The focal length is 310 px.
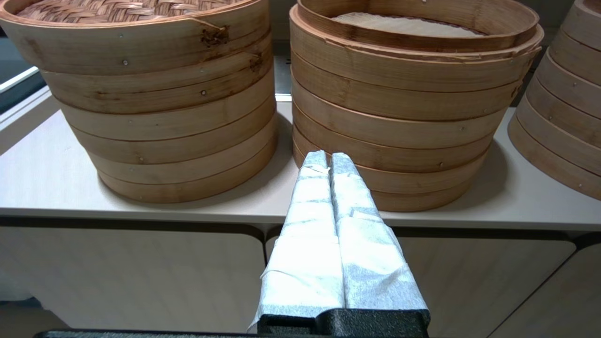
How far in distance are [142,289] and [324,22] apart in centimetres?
44.1

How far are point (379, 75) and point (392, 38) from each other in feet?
0.102

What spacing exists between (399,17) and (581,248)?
385 millimetres

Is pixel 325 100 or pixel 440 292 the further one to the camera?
pixel 440 292

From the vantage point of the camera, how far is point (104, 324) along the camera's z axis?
21.44 inches

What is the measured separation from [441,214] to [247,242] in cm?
23.3

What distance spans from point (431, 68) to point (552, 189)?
0.911 feet

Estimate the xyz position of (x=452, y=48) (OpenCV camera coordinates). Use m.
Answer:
(0.124, -0.101, 0.248)

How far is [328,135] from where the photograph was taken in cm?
32.9

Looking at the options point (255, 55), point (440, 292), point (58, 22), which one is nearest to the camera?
point (58, 22)

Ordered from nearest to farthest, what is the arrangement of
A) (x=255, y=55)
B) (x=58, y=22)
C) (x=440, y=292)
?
(x=58, y=22), (x=255, y=55), (x=440, y=292)

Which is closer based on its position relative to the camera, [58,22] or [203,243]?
[58,22]

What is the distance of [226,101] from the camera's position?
311 millimetres

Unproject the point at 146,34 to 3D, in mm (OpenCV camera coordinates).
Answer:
(-122, -109, 240)

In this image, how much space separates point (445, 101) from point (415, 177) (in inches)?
3.40

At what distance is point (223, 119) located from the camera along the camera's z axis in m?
0.317

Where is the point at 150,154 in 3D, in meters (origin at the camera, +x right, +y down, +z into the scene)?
(-0.155, -0.018, 0.313)

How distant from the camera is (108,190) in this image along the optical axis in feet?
1.218

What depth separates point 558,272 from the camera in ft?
1.349

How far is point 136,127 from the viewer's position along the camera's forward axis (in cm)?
29.4

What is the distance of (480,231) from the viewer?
37.4 cm

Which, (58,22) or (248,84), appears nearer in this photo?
(58,22)

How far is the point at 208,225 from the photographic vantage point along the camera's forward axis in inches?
14.48
